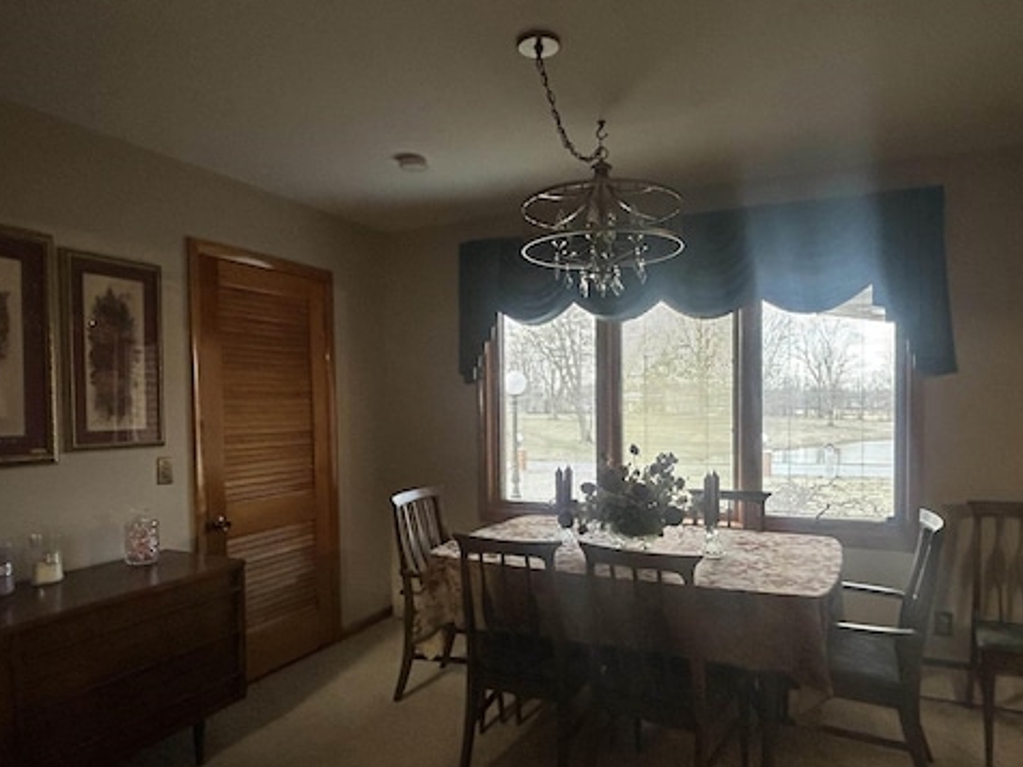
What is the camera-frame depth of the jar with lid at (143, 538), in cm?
274.0
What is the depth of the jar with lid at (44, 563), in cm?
246.1
